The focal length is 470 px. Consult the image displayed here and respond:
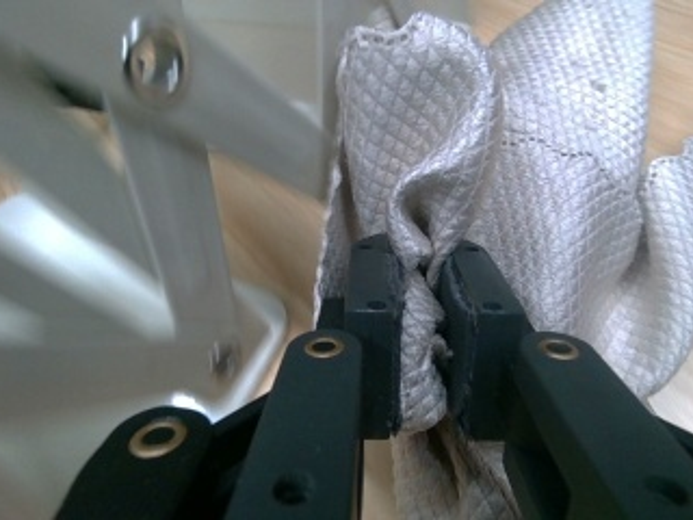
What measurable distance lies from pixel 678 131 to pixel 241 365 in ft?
0.52

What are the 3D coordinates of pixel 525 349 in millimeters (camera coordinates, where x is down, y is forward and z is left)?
(14, 70, -27)

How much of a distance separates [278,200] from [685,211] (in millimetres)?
120

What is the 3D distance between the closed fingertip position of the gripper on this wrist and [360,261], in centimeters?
2.3

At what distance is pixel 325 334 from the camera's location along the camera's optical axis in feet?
0.25

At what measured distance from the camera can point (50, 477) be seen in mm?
134

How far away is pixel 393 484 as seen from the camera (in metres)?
0.09

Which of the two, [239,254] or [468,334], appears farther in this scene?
[239,254]

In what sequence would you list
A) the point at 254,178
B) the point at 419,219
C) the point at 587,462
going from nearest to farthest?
the point at 587,462 < the point at 419,219 < the point at 254,178

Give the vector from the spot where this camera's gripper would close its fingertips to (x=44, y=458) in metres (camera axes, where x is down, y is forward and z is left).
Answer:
(0.050, 0.026, 0.101)

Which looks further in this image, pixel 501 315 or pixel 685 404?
pixel 685 404

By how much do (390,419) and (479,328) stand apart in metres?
0.02

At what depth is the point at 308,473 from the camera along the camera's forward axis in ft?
0.16

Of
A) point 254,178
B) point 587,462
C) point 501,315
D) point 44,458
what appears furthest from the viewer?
point 254,178

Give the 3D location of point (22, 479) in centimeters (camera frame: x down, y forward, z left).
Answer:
(6.1, 13.6, 9.0)

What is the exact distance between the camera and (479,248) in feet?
0.33

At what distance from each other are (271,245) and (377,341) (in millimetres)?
87

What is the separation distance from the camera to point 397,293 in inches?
3.37

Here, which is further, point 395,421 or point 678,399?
point 678,399

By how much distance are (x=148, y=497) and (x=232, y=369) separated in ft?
0.29

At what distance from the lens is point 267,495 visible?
4.8 centimetres

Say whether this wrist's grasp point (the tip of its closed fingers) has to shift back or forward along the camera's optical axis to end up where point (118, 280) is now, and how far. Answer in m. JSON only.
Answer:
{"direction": "forward", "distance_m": 0.052}

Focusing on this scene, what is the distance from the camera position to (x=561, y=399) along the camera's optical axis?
59mm

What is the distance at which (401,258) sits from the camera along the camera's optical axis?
0.315 feet

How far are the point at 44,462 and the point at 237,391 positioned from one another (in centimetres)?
5.9

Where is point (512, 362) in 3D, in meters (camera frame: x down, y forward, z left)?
(0.017, 0.076, -0.028)

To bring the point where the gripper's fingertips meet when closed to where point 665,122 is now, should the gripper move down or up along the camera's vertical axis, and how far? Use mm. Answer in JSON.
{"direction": "up", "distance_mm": 52}
